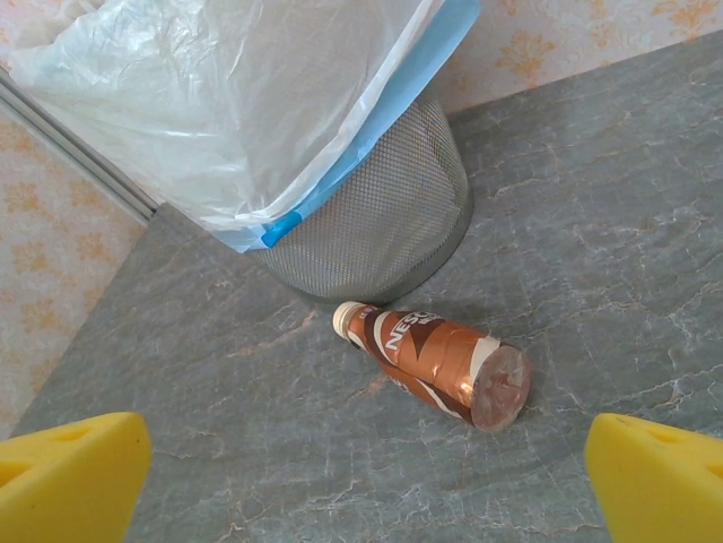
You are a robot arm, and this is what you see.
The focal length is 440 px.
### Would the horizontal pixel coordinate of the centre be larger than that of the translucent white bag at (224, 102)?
Yes.

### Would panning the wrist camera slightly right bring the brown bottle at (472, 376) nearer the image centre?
Yes.

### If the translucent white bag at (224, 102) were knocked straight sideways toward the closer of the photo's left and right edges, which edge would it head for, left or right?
Left.

